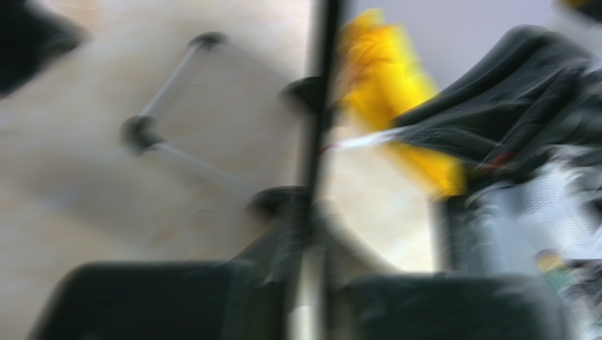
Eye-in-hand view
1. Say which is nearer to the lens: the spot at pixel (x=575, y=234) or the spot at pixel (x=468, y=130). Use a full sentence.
For the spot at pixel (x=575, y=234) versus the spot at pixel (x=468, y=130), closer to the camera is the spot at pixel (x=468, y=130).
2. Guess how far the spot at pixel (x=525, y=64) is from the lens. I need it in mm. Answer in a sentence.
The camera's distance to the spot at pixel (x=525, y=64) comes out to 235 millimetres.
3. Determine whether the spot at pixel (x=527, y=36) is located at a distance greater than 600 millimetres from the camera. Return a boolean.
false
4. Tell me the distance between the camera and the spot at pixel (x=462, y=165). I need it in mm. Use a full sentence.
The distance from the camera to the spot at pixel (x=462, y=165) is 572 millimetres.
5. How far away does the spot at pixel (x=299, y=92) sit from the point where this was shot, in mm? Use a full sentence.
The depth at the spot at pixel (x=299, y=92) is 327 millimetres.
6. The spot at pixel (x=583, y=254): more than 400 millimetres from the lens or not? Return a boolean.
true
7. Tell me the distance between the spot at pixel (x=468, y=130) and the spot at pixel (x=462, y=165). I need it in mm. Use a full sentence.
A straight line from the spot at pixel (x=468, y=130) to the spot at pixel (x=462, y=165) would be 361 millimetres long.
